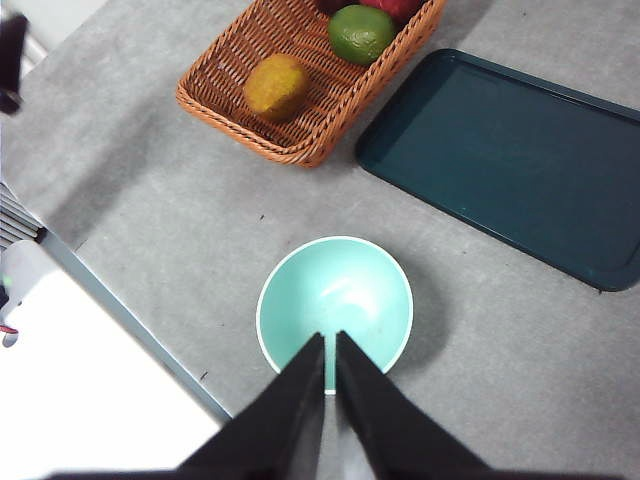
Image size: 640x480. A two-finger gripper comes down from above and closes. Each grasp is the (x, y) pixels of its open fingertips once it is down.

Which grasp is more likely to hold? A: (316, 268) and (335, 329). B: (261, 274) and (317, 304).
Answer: B

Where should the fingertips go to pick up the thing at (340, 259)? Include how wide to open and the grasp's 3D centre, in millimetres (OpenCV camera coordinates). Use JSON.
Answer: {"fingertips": [[352, 288], [382, 238]], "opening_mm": 50, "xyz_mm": [33, 20, 374]}

